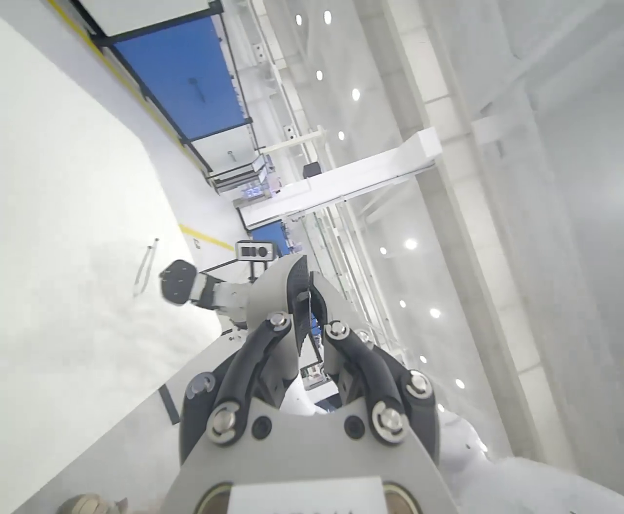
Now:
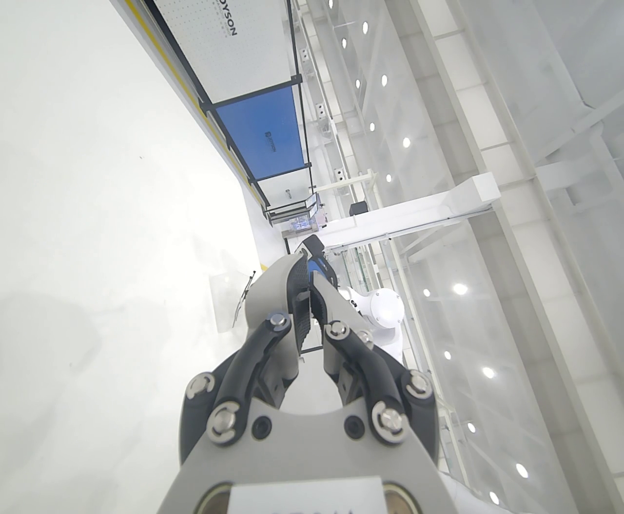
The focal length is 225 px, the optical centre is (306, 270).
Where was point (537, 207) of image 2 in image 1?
[474, 159]
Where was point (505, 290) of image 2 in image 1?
[446, 240]
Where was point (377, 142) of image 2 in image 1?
[326, 94]
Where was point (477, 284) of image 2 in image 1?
[424, 239]
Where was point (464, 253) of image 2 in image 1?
[412, 208]
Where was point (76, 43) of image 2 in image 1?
out of view
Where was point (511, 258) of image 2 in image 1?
[451, 210]
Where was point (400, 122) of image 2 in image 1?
[348, 71]
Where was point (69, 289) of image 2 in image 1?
out of view
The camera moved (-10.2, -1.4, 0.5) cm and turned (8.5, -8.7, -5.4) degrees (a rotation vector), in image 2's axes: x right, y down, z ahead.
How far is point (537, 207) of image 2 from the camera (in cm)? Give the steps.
In image 1: (474, 159)
Lens distortion: too large to triangulate
Estimated depth ≈ 217.1 cm
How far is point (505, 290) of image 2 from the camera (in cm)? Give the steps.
In image 1: (446, 240)
Lens distortion: small
Corrected for the turn = (446, 240) rotated by (-8.5, 8.7, 5.4) degrees = (499, 289)
Shift in x = 499 − 505 = -6 px, too small to triangulate
Estimated depth ≈ 259.9 cm
